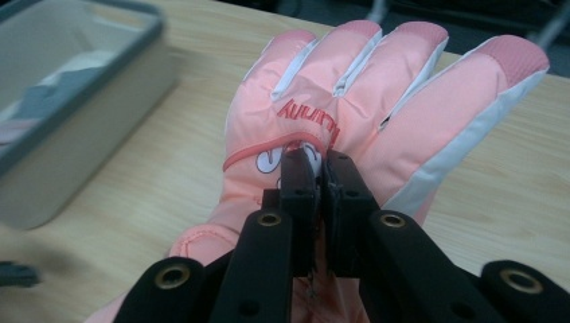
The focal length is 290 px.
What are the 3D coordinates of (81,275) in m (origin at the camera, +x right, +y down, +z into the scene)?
(-0.176, 0.099, 0.251)

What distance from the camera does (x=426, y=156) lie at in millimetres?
107

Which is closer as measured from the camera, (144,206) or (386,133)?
(386,133)

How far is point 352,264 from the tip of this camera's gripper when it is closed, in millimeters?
39

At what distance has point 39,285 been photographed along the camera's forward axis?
247 millimetres

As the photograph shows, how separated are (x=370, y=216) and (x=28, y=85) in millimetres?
487

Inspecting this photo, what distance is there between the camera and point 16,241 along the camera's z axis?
0.269 m

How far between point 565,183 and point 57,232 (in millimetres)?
498

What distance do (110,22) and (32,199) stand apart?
249mm

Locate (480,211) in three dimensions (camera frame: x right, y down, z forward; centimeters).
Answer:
(18.6, 4.8, 27.5)

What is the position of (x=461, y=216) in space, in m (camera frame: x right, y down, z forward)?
(0.167, 0.052, 0.274)

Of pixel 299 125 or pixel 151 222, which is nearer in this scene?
pixel 299 125

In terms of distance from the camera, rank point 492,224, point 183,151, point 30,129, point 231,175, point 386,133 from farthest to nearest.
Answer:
point 183,151 → point 492,224 → point 30,129 → point 231,175 → point 386,133

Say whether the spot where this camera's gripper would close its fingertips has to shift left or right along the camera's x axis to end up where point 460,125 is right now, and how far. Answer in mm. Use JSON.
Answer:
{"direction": "right", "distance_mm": 53}

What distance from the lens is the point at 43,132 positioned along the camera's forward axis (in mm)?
238

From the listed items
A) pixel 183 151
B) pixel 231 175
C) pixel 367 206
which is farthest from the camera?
pixel 183 151

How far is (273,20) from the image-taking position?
1.558ft

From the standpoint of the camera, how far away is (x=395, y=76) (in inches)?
5.33

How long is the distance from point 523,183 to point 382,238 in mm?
316

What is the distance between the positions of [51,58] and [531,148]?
60.8 centimetres

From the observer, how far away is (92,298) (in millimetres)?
240

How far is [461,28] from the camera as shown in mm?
1538

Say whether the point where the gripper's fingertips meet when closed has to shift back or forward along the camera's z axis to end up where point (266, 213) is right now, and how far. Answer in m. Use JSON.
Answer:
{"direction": "back", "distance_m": 0.037}

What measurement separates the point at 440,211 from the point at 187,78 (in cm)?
34.4

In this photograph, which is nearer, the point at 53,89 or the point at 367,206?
the point at 367,206

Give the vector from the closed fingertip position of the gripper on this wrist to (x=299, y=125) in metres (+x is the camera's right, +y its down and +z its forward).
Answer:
(-0.002, -0.023, 0.024)

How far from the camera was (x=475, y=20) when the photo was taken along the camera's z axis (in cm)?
151.3
